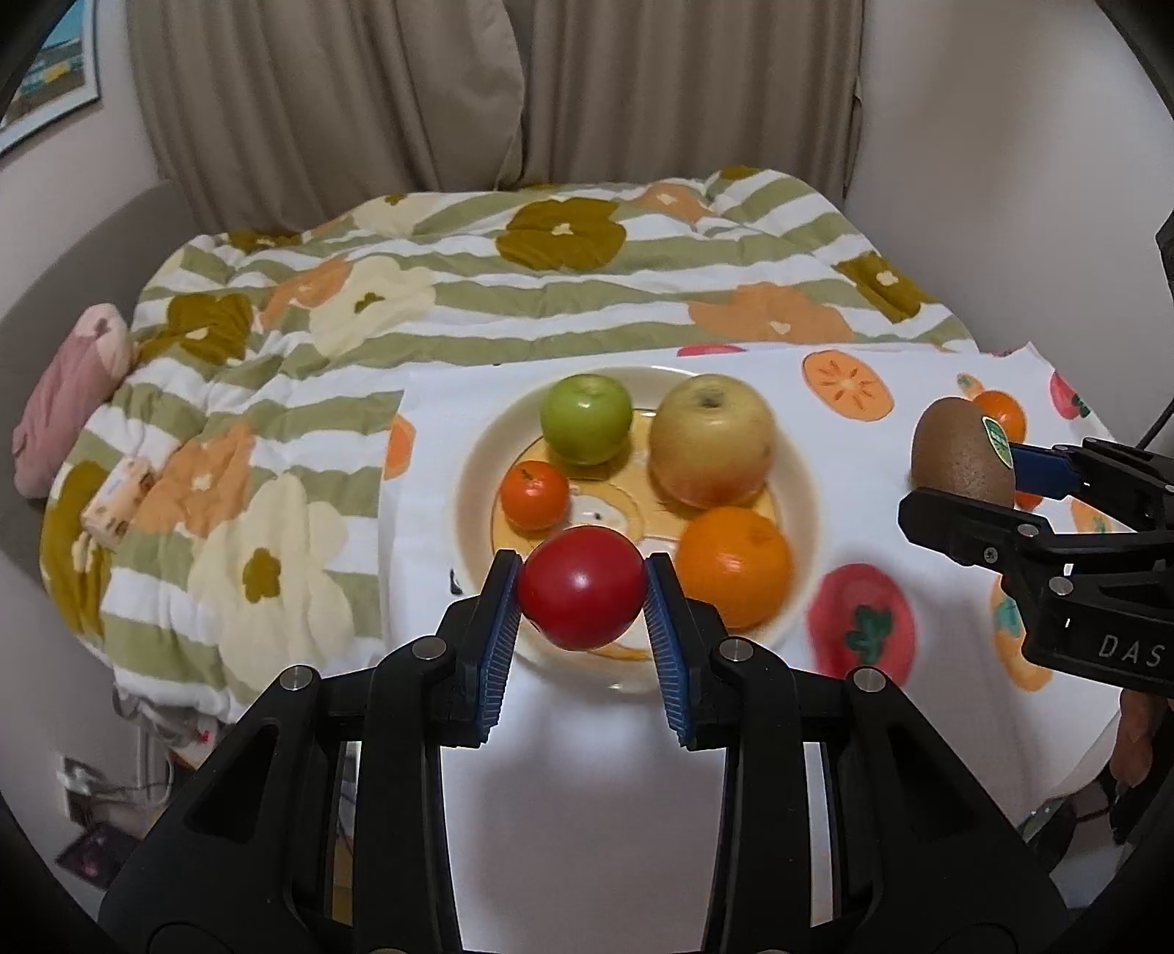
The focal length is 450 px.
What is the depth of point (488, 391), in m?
0.32
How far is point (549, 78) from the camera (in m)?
0.84
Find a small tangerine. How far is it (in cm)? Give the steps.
Position in the image: (534, 494)
Opposite edges: (534, 460), (534, 531)
Size in pixels = 531 - 460 = 71 px
True size ≈ 3.6 cm
Depth = focal length × true size / size in pixels = 450 × 3.6 / 71 = 22.8 cm
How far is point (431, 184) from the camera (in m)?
1.02
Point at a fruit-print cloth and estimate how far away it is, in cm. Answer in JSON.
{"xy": [844, 412], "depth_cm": 30.2}
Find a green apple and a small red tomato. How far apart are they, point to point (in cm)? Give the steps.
Green apple: at (585, 419), depth ≈ 23.8 cm
Small red tomato: at (584, 588), depth ≈ 10.0 cm
Difference across the image ≈ 4.7 cm
Depth difference = 23.8 - 10.0 = 13.8 cm
Straight-line distance = √(difference across the image² + depth difference²) = √(4.7² + 13.8²) = 14.6 cm
